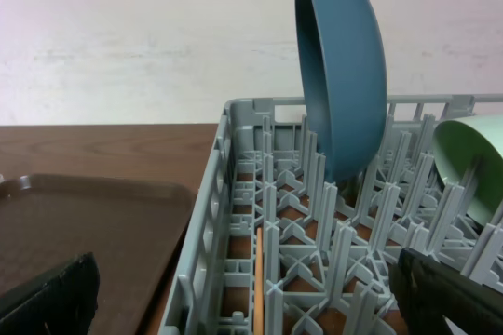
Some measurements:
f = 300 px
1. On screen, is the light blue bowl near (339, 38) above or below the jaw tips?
above
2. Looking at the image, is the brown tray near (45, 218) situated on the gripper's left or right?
left
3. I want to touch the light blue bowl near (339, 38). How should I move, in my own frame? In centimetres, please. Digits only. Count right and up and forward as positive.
(6.6, 6.5, 14.8)
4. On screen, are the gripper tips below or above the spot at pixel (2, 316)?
above
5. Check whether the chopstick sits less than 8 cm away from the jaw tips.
no
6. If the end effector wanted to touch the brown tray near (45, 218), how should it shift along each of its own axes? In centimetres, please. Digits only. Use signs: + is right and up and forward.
(-24.9, -14.7, 24.4)
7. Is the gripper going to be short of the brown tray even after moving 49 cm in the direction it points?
no
